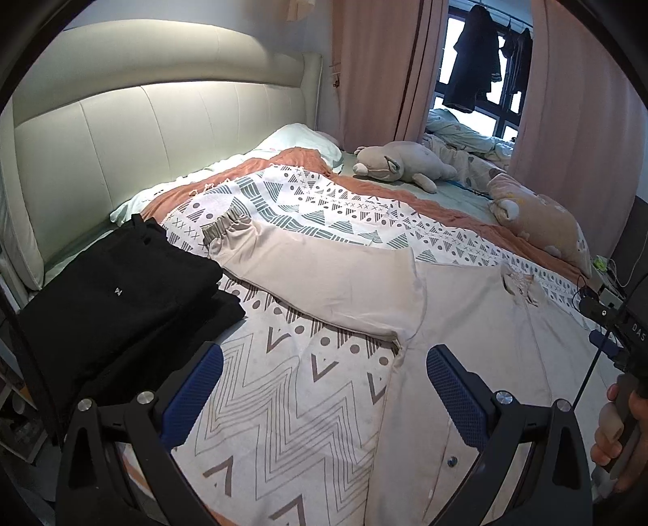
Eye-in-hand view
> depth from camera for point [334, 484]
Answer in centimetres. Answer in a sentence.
It's roughly 18.0 centimeters from the lens.
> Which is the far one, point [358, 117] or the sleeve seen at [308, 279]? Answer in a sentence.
That's point [358, 117].
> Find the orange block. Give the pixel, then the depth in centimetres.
This image doesn't seem to have an orange block in it.
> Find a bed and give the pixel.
[284, 404]
